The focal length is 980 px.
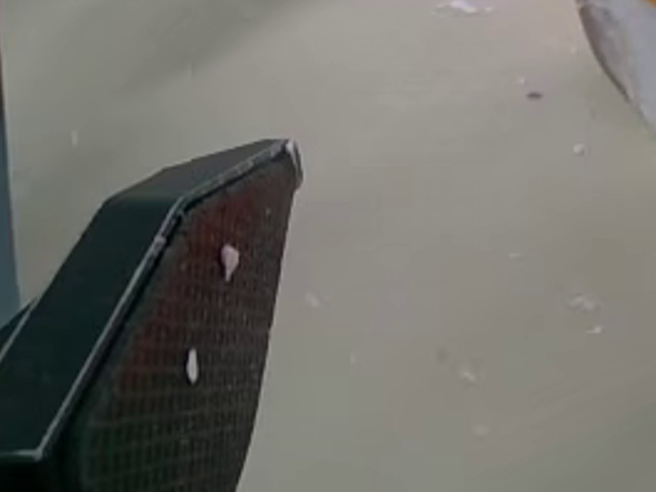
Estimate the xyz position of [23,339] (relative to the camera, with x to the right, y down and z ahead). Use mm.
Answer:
(-19, 6, 69)

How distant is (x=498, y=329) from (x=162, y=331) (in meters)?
0.294

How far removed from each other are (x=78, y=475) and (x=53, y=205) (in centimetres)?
41.1

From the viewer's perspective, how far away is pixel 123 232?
7.8cm

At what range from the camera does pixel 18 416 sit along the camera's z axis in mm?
64

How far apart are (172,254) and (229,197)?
12 mm

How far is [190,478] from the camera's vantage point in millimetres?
78

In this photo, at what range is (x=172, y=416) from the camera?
0.243 feet

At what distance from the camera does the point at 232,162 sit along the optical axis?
0.093m

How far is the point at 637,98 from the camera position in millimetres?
376

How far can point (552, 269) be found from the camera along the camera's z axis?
36.5 cm

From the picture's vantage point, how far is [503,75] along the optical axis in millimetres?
433

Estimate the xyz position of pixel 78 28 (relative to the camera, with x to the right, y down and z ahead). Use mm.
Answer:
(-130, -116, 537)

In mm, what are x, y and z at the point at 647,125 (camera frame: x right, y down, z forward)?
(133, -50, 393)

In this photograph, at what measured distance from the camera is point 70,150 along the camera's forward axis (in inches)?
18.85
